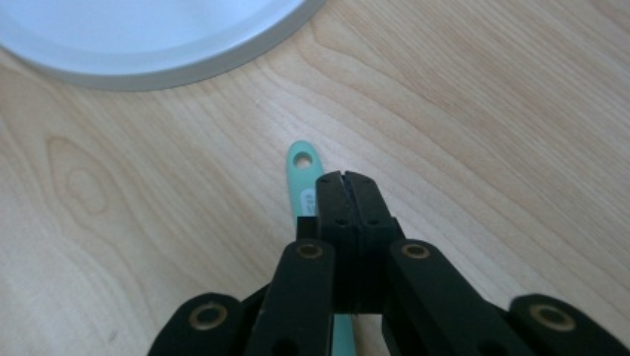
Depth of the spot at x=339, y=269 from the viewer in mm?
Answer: 78mm
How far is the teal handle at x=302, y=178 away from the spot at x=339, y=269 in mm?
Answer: 57mm
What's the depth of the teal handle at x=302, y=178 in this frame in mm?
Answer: 129mm
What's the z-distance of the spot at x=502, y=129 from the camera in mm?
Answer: 134mm
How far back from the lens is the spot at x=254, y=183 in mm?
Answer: 132mm
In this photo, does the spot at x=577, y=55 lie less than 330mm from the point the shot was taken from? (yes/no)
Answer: yes
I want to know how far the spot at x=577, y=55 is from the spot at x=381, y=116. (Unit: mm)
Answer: 92mm
